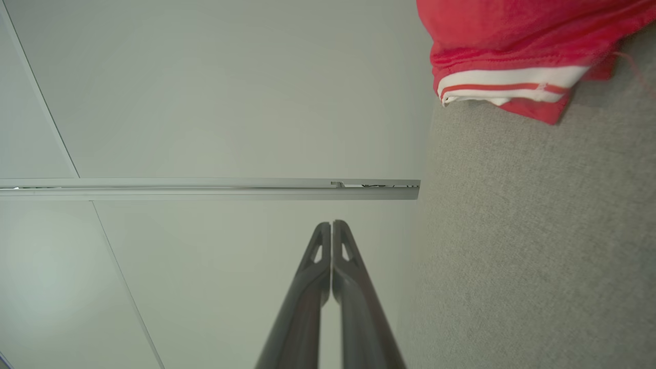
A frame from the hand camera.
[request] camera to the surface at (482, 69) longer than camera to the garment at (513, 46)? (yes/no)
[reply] Yes
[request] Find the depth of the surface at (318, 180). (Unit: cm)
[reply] Roughly 73.1 centimeters
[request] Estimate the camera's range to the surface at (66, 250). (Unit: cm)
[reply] Roughly 80.8 centimeters
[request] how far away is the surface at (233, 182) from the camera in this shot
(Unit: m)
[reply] Roughly 0.736 meters
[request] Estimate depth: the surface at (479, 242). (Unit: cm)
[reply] Roughly 22.2 centimeters
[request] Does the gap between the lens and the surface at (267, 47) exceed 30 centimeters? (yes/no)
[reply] Yes
